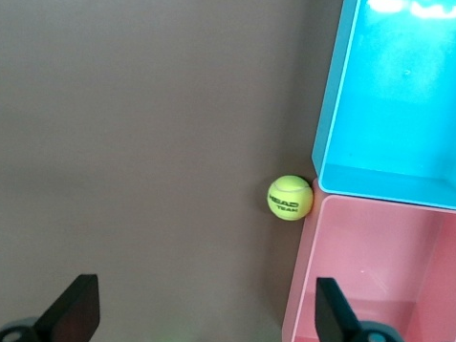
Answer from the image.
The depth of the blue bin at pixel 428,105 is 21.5 inches.
To grasp the ball at pixel 291,194, the gripper must open about 2.6 inches.
The ball at pixel 291,194 and the blue bin at pixel 428,105 are 9.6 inches apart.
